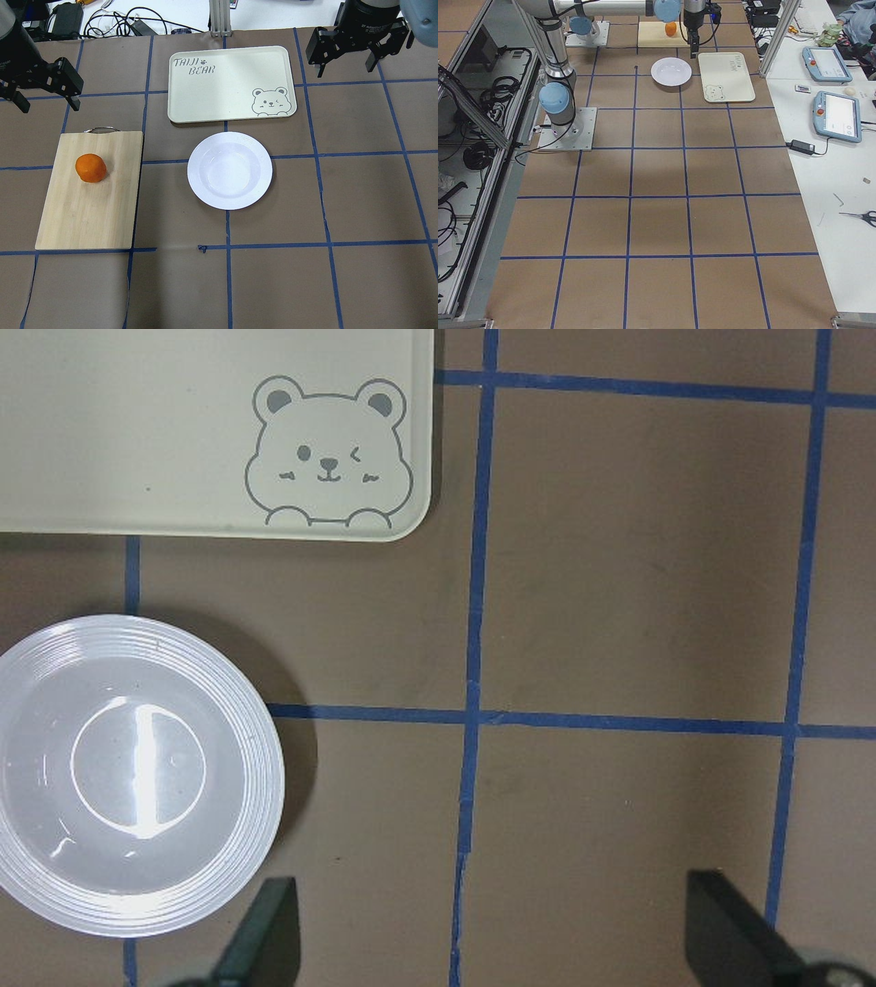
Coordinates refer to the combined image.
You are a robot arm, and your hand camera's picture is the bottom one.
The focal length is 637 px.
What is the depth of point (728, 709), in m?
0.472
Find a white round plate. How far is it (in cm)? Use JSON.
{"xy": [130, 772], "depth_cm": 45.8}
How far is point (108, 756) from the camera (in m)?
0.455
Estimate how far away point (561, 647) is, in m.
0.464
